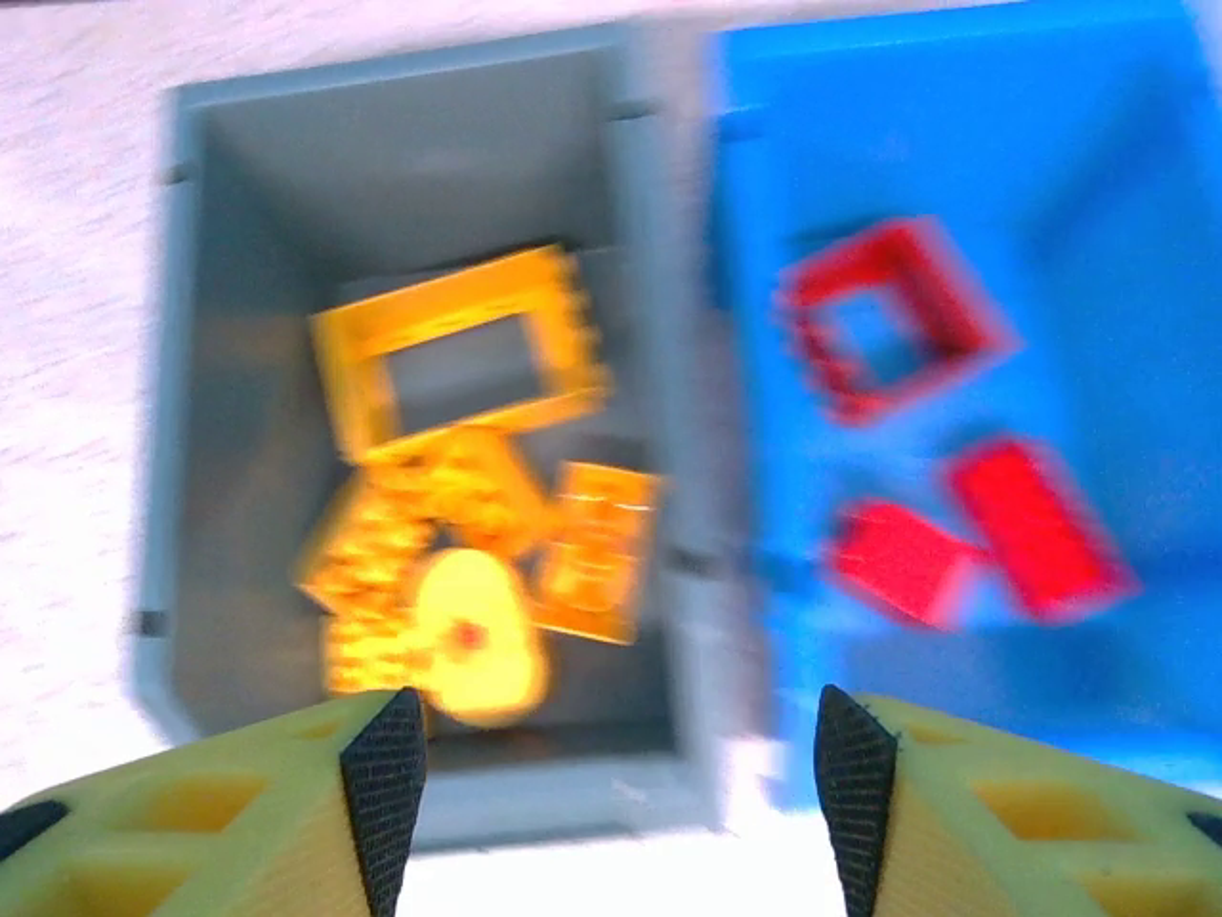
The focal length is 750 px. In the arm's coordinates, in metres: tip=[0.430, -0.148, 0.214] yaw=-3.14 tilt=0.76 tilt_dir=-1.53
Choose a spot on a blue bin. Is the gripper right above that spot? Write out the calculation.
Blue bin: pixel (1045, 125)
Where the gripper would land: (642, 696)
Gap right in the picture ≈ 0.144 m
Gap up in the picture ≈ 0.195 m
Picture right, in the arm's axes = (cos(yaw), sin(yaw)) = (cos(-3.14), sin(-3.14)) = (-1.000, -0.002)
Picture up, in the arm's axes = (-sin(yaw), cos(yaw)) = (0.002, -1.000)
Move = gap right · picture right + gap up · picture up = 0.144 · (-1.000, -0.002) + 0.195 · (0.002, -1.000) = (-0.144, -0.195) m
Goal = tip + move = (0.430, -0.148) + (-0.144, -0.195) = (0.286, -0.343) m
Length of the move = √((-0.144)² + (-0.195)²) = 0.242 m
Lined up (within 0.02 m)? 0.242 ≥ 0.02, so no
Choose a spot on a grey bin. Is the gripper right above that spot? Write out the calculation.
Grey bin: pixel (329, 186)
Where the gripper would land: (642, 696)
Gap right in the picture ≈ -0.114 m
Gap up in the picture ≈ 0.178 m
Picture right, in the arm's axes = (cos(yaw), sin(yaw)) = (cos(-3.14), sin(-3.14)) = (-1.000, -0.002)
Picture up, in the arm's axes = (-sin(yaw), cos(yaw)) = (0.002, -1.000)
Move = gap right · picture right + gap up · picture up = -0.114 · (-1.000, -0.002) + 0.178 · (0.002, -1.000) = (0.114, -0.178) m
Goal = tip + move = (0.430, -0.148) + (0.114, -0.178) = (0.544, -0.326) m
Length of the move = √(0.114² + (-0.178)²) = 0.211 m
Lined up (within 0.02 m)? 0.211 ≥ 0.02, so no
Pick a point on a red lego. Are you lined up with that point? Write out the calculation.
Red lego: pixel (909, 568)
Where the gripper would land: (642, 696)
Gap right in the picture ≈ 0.093 m
Gap up in the picture ≈ 0.044 m
Picture right, in the arm's axes = (cos(yaw), sin(yaw)) = (cos(-3.14), sin(-3.14)) = (-1.000, -0.002)
Picture up, in the arm's axes = (-sin(yaw), cos(yaw)) = (0.002, -1.000)
Move = gap right · picture right + gap up · picture up = 0.093 · (-1.000, -0.002) + 0.044 · (0.002, -1.000) = (-0.093, -0.044) m
Goal = tip + move = (0.430, -0.148) + (-0.093, -0.044) = (0.337, -0.192) m
Length of the move = √((-0.093)² + (-0.044)²) = 0.103 m
Lined up (within 0.02 m)? 0.103 ≥ 0.02, so no
